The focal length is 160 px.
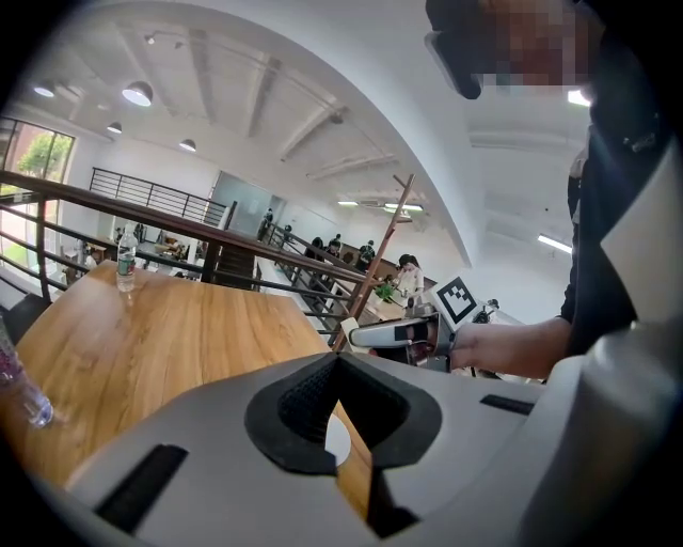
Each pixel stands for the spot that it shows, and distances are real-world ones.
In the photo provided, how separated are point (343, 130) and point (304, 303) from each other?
352.2cm

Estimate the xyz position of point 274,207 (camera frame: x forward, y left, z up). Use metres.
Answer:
(5.242, 2.258, 2.324)

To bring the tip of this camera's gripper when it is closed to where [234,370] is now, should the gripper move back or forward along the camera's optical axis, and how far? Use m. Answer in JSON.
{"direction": "forward", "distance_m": 0.239}

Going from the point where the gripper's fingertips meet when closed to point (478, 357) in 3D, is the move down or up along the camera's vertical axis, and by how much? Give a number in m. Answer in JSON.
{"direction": "down", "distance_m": 0.075}

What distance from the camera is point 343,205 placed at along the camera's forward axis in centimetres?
577.2

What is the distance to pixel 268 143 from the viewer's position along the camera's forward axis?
413.2cm

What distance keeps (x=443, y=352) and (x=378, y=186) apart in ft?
16.363

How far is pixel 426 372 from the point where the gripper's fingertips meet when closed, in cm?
5.4

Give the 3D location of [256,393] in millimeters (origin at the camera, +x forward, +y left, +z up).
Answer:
(56, 36, -53)

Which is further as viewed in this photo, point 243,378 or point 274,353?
point 274,353

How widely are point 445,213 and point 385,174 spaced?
2.530 metres

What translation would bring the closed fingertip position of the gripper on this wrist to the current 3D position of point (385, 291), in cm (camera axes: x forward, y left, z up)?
(146.5, -46.4, -12.4)

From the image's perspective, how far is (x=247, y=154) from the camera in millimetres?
3999

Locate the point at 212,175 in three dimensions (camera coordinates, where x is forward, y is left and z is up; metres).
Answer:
(3.808, 3.929, 3.059)

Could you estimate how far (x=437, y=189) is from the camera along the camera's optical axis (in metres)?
1.358

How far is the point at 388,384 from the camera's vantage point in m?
0.065

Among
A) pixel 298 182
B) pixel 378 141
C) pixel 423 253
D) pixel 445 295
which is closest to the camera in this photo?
pixel 445 295

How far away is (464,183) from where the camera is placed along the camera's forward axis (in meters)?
1.693

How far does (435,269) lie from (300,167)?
5.510 m

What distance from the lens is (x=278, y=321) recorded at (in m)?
0.663

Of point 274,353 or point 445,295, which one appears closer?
point 445,295

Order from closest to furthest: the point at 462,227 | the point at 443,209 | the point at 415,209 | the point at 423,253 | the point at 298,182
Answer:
the point at 443,209 < the point at 462,227 < the point at 415,209 < the point at 423,253 < the point at 298,182

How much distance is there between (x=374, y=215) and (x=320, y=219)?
6.577ft

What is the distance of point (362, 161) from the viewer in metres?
3.377

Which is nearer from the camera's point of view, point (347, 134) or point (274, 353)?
point (274, 353)

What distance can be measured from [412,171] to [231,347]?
1778 millimetres

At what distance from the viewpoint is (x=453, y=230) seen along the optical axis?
2.019 meters
